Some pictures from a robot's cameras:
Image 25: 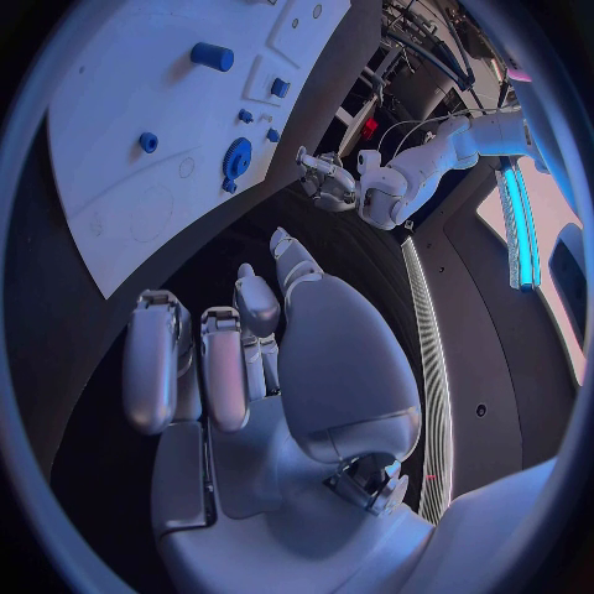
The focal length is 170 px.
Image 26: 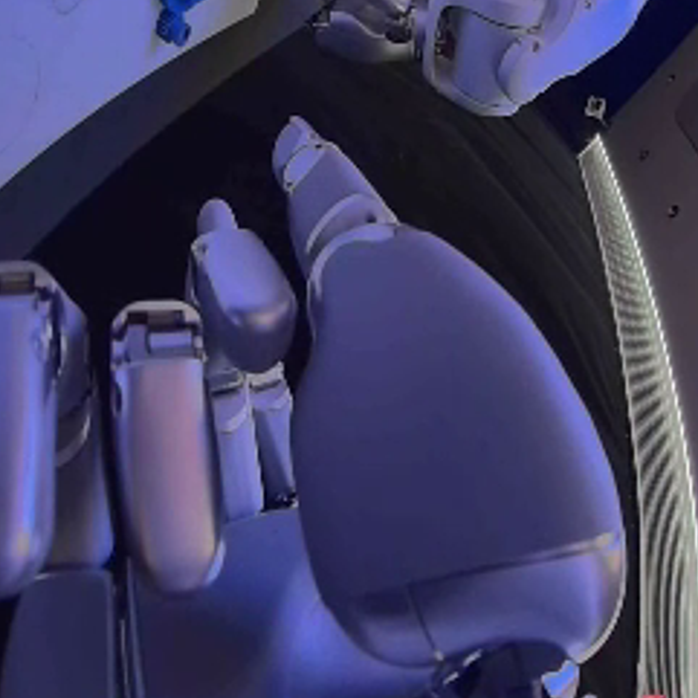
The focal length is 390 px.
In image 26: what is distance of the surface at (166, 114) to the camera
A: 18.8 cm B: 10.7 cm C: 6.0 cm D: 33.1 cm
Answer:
D
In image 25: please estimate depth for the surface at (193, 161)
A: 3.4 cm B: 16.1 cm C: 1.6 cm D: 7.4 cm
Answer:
B
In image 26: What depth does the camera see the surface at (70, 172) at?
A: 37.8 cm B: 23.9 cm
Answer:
B
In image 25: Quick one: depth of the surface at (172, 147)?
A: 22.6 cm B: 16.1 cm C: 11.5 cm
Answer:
C
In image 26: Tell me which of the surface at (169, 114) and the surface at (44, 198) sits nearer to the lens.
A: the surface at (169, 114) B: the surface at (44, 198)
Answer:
B
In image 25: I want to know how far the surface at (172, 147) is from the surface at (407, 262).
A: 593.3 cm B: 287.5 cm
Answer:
B
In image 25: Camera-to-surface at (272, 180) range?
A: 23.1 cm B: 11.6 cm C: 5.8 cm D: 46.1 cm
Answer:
D
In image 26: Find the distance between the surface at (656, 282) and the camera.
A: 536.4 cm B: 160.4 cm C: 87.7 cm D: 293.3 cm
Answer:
B
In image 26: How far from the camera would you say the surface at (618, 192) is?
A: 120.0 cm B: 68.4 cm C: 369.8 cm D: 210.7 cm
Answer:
D
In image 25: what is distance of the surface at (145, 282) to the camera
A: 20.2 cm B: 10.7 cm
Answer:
A
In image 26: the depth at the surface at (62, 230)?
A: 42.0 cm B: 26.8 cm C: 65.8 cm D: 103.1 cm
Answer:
B
